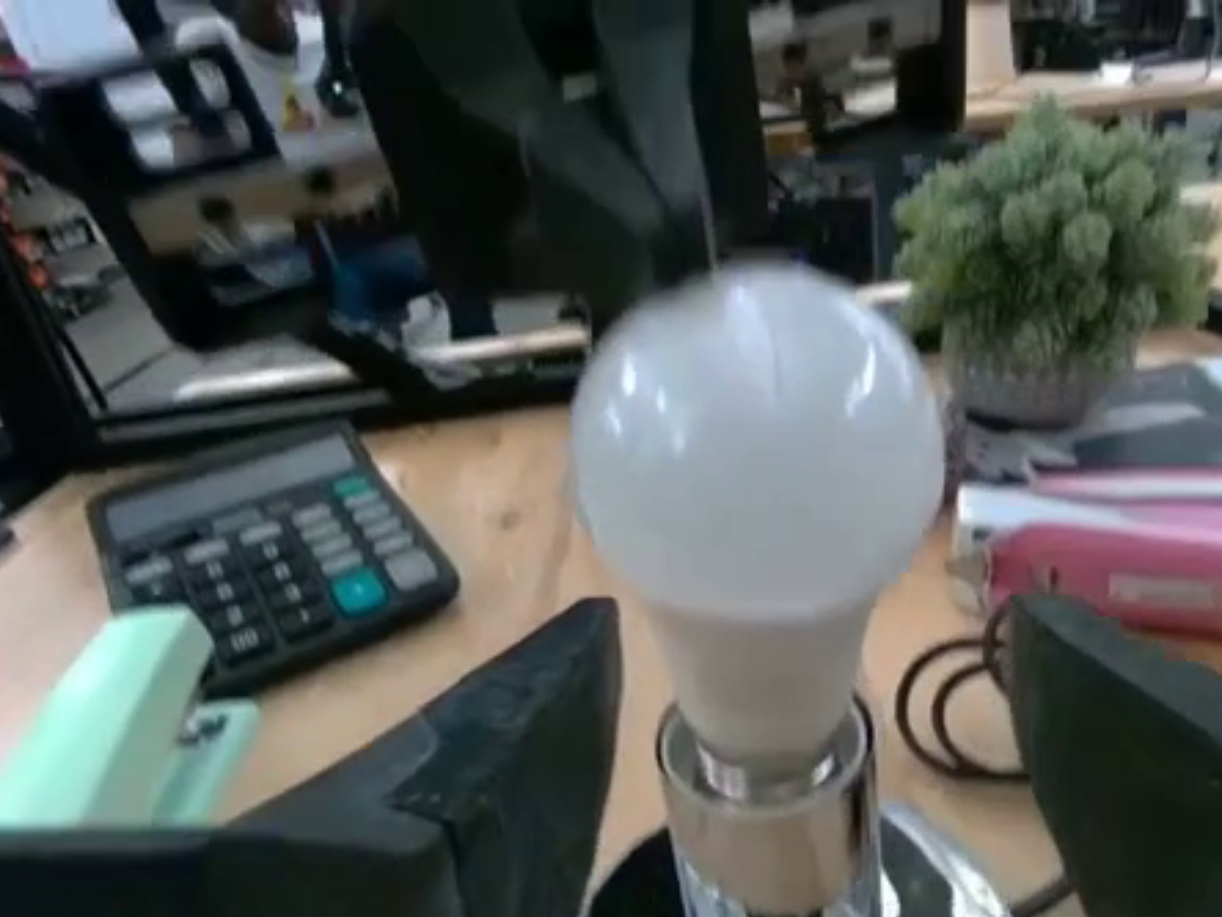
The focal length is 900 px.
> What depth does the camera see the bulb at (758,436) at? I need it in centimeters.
Around 11.5 cm.
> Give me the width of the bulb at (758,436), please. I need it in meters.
Around 0.050 m.
